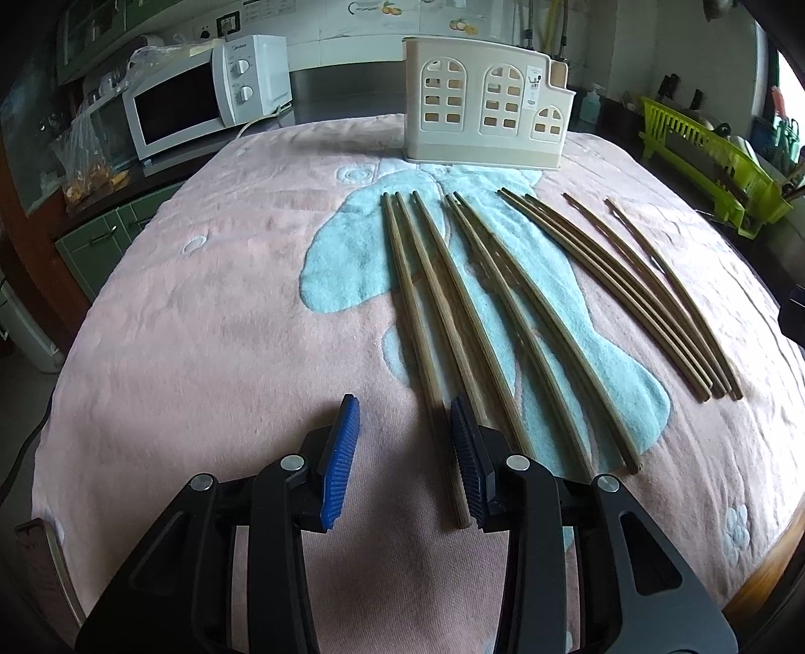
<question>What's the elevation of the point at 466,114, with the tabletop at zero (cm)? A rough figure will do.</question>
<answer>It's 6 centimetres up.</answer>
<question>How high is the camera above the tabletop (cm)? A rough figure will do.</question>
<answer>It's 12 centimetres up.</answer>
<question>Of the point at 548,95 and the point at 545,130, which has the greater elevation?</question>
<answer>The point at 548,95 is higher.</answer>
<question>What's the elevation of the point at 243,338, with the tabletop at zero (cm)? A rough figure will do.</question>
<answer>It's 0 centimetres up.</answer>
